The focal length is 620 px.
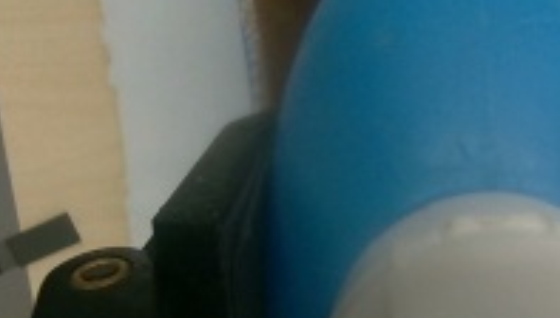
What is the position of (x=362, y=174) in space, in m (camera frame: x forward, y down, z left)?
(0.075, 0.002, -0.010)

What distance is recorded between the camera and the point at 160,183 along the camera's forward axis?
15.00 inches

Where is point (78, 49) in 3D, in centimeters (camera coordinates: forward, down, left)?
(38.4, -6.5, 11.6)

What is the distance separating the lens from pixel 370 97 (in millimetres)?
77

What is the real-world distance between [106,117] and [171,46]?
0.205 ft

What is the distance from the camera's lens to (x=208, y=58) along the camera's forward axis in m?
0.357

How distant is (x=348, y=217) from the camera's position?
75mm

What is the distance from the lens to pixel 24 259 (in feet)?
1.392

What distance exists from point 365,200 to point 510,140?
19mm

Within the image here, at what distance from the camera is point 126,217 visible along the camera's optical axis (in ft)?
1.308

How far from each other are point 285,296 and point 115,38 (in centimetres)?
31.4

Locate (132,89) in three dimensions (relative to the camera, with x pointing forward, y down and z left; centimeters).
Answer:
(37.3, -4.1, 8.3)

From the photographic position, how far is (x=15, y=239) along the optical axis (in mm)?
423

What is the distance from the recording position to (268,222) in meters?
0.088

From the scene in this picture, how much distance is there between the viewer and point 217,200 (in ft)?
0.265
